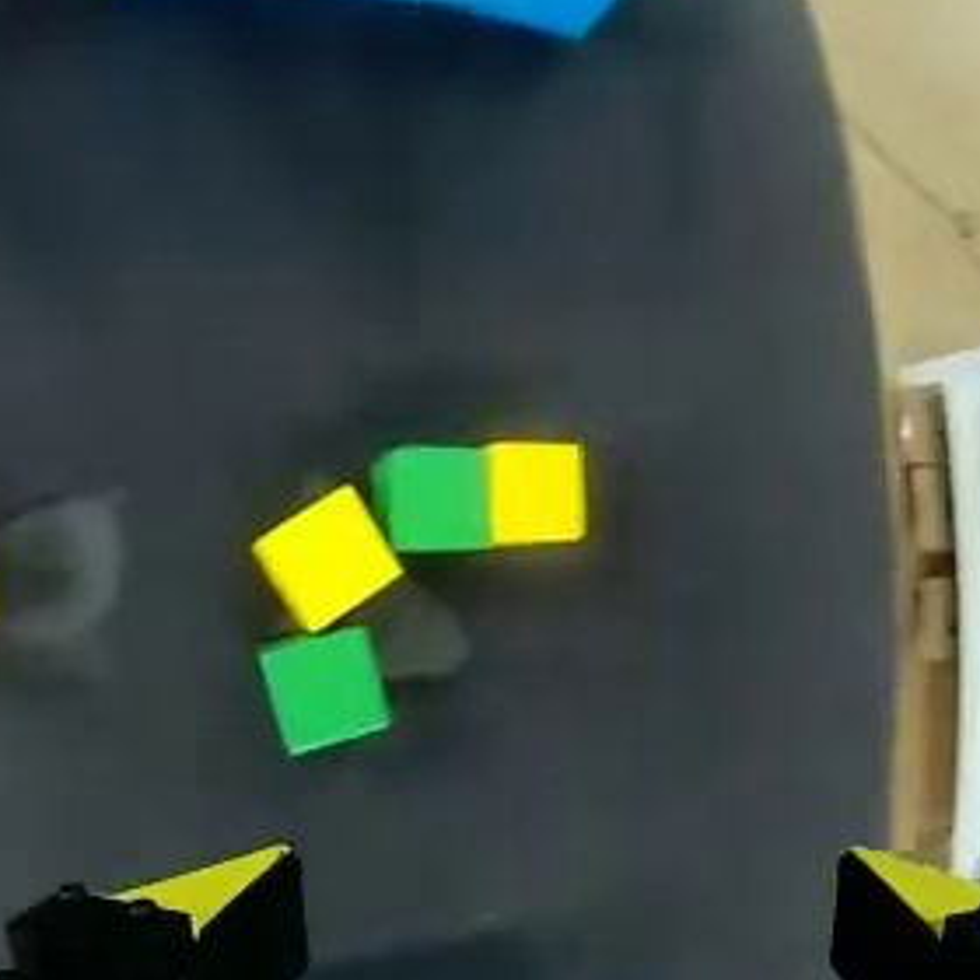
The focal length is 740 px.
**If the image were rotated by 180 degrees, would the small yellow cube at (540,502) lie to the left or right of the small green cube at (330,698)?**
left

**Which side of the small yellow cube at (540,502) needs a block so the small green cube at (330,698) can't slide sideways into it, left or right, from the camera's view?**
left

